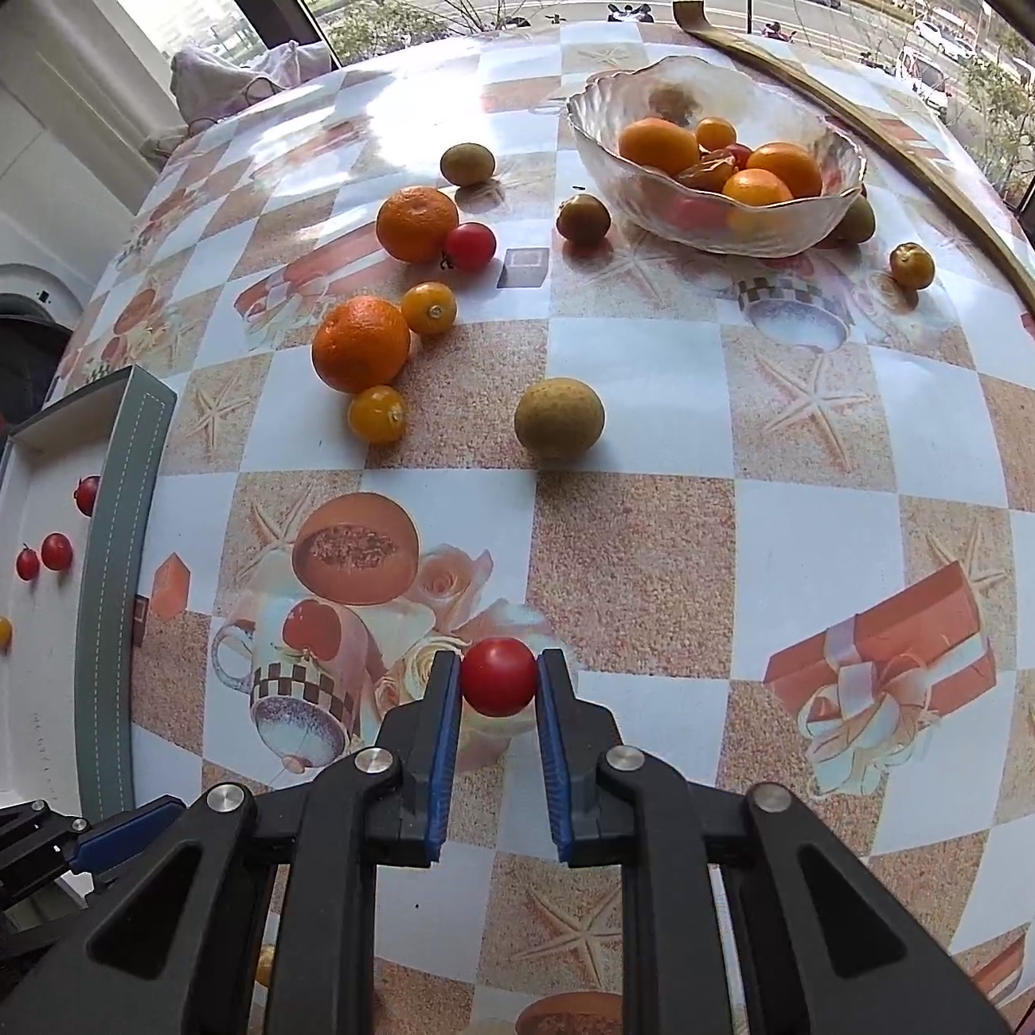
The camera sees the tan round fruit seen at 558,419 at a depth of 13.9 centimetres.
The real width of the tan round fruit seen at 558,419 is roughly 2.7 centimetres.
